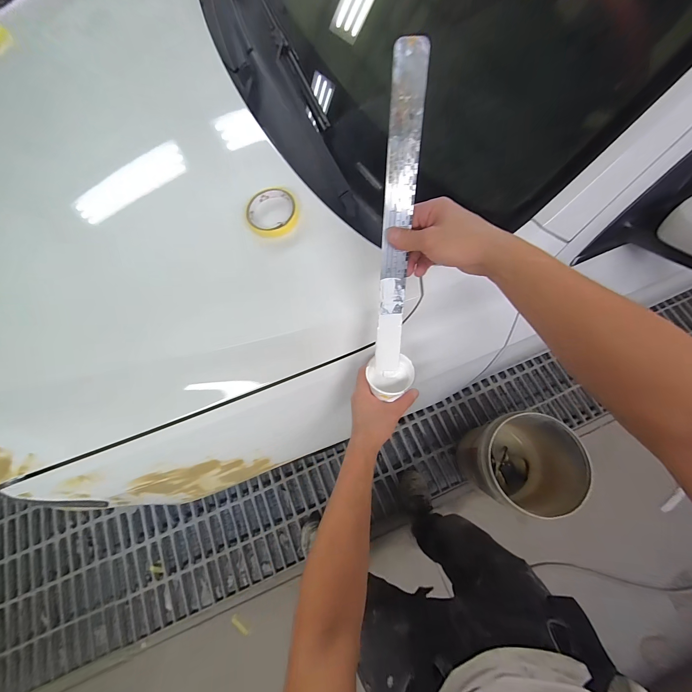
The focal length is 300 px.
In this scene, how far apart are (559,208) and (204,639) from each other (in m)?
1.591

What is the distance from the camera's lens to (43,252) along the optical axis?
50.12 inches

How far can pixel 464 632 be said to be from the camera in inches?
18.45

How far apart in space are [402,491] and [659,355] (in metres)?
1.143

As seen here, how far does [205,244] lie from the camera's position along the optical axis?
7.673 feet

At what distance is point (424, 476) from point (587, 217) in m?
1.094

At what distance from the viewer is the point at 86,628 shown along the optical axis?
3.478 ft

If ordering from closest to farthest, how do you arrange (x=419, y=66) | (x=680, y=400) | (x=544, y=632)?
(x=680, y=400) < (x=419, y=66) < (x=544, y=632)

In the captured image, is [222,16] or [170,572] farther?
[170,572]

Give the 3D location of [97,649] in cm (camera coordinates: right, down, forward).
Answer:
(-87.7, 107.1, 104.6)

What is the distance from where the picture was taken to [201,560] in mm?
1136

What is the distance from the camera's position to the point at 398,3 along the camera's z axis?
118.9 centimetres

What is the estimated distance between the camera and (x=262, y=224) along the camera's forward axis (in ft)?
1.633

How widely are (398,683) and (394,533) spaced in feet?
2.377

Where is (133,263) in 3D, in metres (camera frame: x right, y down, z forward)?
(-1.325, -0.515, 1.851)

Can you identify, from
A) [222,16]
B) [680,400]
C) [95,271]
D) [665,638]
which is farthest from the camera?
[95,271]

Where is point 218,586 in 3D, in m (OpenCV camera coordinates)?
(-0.471, 0.892, 1.097)

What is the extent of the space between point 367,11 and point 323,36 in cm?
19.8

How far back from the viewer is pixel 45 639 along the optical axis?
1.057m

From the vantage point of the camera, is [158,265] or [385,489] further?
[158,265]

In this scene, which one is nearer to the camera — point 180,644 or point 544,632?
point 544,632

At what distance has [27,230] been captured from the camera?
1.205m

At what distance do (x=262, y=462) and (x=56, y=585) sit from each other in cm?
126.8
